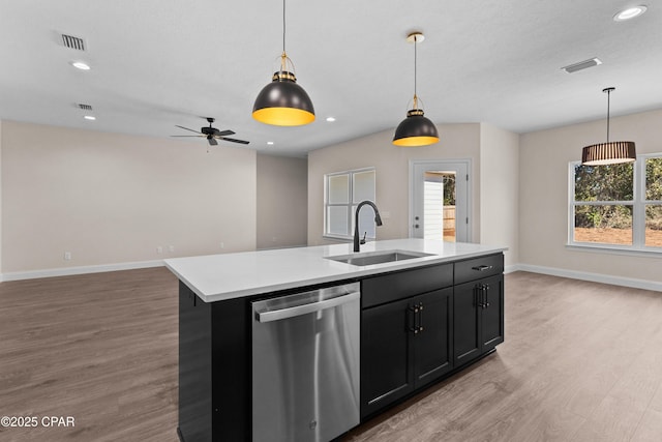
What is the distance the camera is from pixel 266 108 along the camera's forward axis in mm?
1763

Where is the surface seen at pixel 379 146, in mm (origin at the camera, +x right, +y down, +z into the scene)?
(983, -1522, 6418)

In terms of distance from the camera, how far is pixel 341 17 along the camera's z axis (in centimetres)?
251

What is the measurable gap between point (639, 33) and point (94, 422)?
497cm

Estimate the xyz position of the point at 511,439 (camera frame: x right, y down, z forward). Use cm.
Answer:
(97, 117, 169)

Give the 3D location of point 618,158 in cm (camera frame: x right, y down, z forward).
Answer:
(352, -76, 385)

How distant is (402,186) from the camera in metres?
6.02

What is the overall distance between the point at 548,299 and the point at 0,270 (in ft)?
28.6

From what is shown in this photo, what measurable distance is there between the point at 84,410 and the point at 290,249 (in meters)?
1.62

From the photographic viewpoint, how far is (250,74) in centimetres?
357

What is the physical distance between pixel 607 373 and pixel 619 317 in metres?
1.70

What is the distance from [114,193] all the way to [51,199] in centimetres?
97

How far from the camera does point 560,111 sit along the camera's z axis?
4.88 metres

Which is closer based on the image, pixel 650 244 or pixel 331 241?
pixel 650 244

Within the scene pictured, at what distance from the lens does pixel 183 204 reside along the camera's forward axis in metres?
7.11

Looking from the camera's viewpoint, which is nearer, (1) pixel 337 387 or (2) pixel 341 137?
(1) pixel 337 387

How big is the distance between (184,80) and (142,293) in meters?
3.02

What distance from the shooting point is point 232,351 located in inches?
50.2

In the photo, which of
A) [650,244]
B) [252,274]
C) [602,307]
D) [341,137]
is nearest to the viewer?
[252,274]

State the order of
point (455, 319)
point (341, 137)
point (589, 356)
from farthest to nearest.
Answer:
point (341, 137), point (589, 356), point (455, 319)

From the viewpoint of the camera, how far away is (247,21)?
8.45ft

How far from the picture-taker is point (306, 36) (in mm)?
2783
